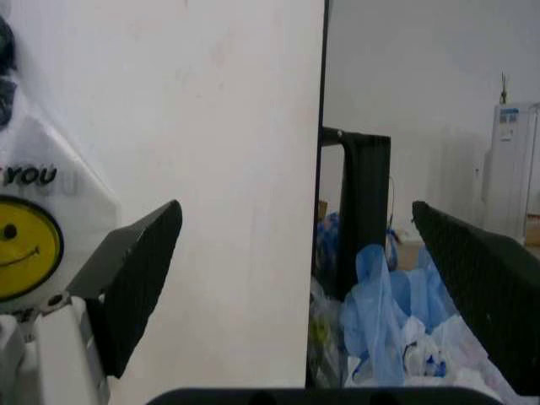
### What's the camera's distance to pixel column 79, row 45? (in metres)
0.418

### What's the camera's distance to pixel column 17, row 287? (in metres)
0.404

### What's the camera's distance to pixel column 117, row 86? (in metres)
0.435

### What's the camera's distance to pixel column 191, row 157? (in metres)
0.473

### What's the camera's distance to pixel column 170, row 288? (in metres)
0.480

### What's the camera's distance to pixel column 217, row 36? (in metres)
0.468

